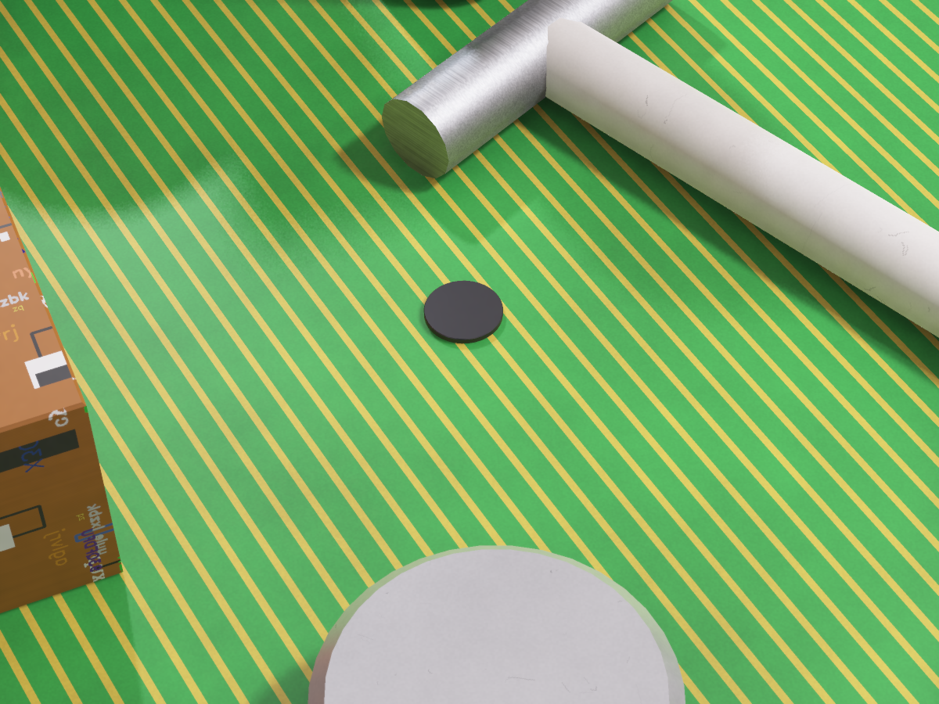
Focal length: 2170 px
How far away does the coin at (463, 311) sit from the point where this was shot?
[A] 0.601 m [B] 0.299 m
[A]
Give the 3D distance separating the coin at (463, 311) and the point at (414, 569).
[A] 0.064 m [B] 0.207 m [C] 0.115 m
[C]
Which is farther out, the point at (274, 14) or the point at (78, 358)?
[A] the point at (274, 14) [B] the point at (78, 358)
[A]
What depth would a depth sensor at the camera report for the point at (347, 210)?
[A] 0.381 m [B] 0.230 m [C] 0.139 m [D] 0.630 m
[D]
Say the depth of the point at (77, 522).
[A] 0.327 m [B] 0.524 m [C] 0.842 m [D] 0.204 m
[B]
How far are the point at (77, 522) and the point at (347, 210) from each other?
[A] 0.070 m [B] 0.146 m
[B]
